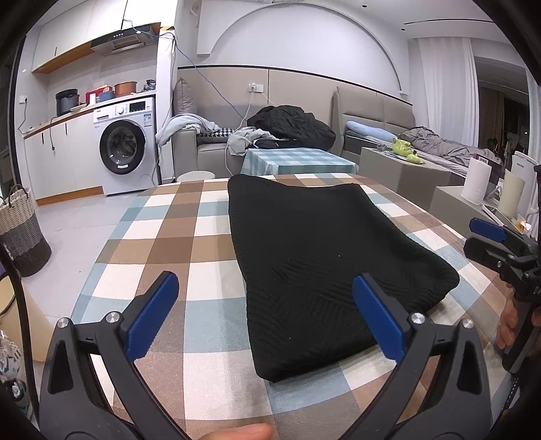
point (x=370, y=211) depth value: 15 in
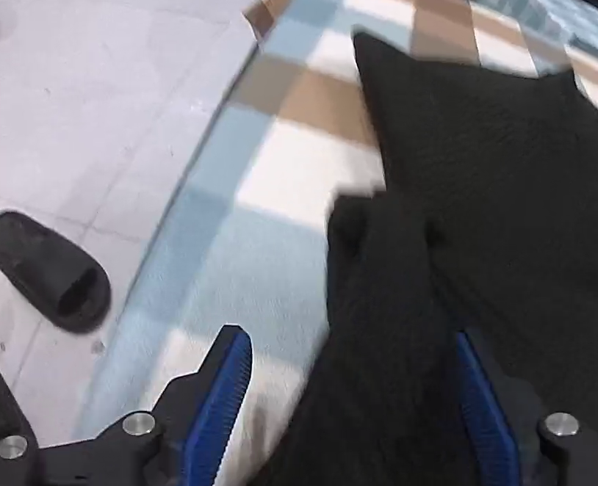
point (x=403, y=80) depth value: 11 in
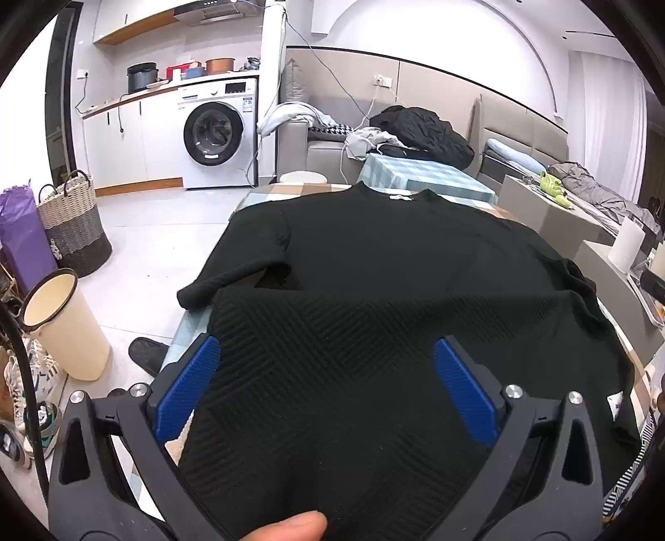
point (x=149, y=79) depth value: 65 in
